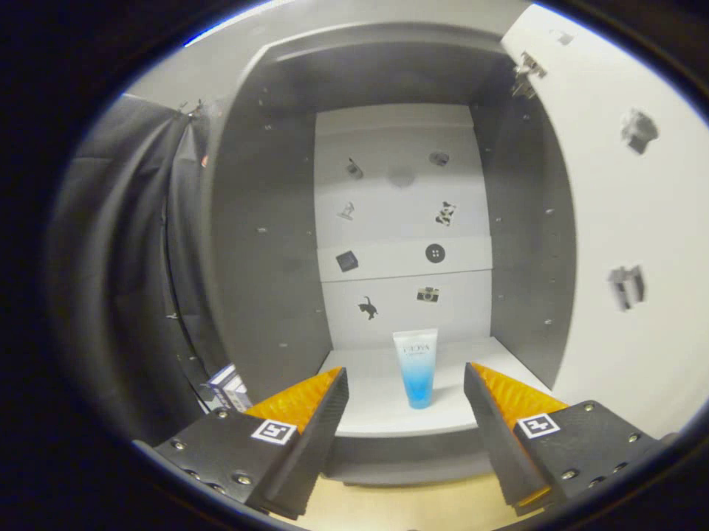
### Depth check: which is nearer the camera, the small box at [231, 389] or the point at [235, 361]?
The point at [235, 361]

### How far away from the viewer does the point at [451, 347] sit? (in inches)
Approximately 15.7 in

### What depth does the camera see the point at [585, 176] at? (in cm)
Approximately 13.5 cm

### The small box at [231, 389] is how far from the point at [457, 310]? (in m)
Approximately 0.542 m

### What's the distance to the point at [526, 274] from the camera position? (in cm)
Approximately 28.7 cm

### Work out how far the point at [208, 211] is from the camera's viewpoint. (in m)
Approximately 0.182 m

